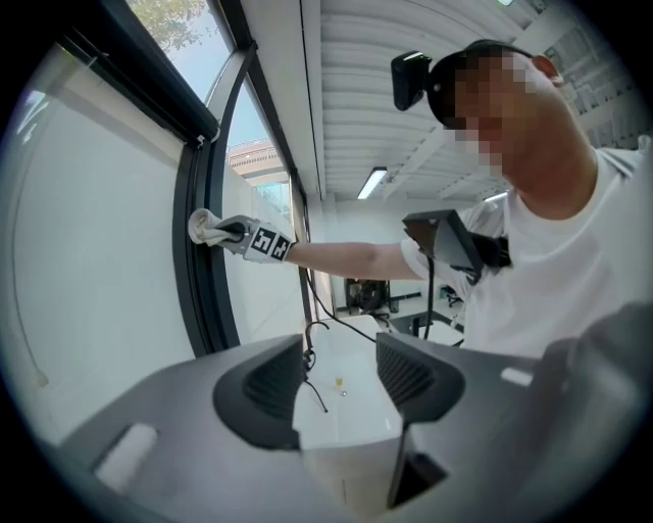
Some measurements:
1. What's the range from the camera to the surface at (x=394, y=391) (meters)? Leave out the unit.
0.084
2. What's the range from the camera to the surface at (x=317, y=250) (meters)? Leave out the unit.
0.377
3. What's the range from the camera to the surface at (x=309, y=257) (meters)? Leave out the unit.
0.375
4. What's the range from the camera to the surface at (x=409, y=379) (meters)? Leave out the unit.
0.071
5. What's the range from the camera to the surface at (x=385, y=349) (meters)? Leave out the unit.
0.098
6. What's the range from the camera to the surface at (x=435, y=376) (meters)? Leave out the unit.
0.053
